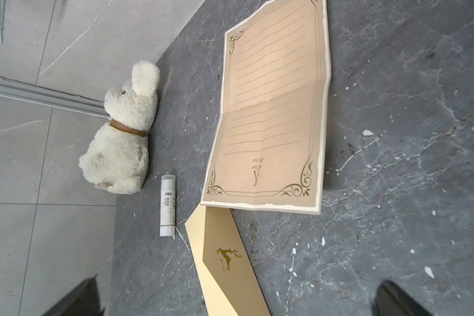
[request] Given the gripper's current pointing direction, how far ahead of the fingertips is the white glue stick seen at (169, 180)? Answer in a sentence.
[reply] The remaining forward travel before the fingers are even with the white glue stick seen at (169, 180) is 34.4cm.
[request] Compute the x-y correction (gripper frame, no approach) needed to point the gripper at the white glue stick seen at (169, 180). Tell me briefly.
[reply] Move 11.8cm left and 20.4cm down.
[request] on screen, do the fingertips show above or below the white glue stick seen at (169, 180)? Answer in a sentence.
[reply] The fingertips appear below the white glue stick seen at (169, 180) in the picture.
